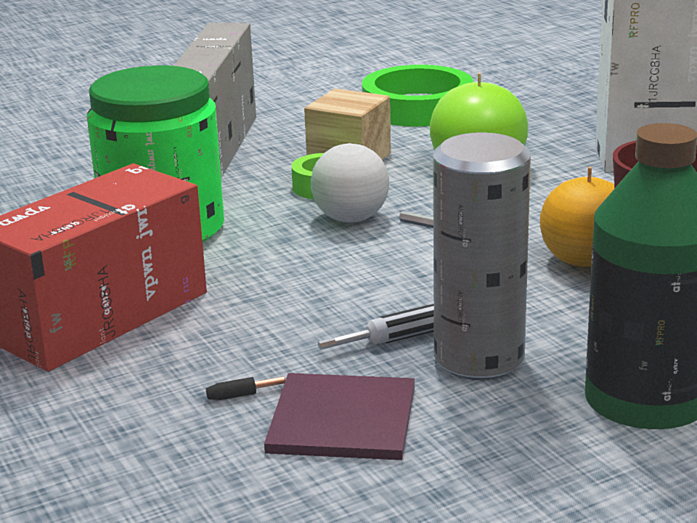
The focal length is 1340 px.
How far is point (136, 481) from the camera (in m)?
0.688
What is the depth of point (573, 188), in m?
0.873
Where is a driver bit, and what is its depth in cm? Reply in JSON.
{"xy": [416, 219], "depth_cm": 96.1}
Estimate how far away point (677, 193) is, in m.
0.673
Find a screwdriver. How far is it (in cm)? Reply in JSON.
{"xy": [390, 327], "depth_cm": 80.2}
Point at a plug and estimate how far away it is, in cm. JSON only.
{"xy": [239, 388], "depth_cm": 75.4}
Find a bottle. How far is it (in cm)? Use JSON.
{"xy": [647, 288], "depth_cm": 68.1}
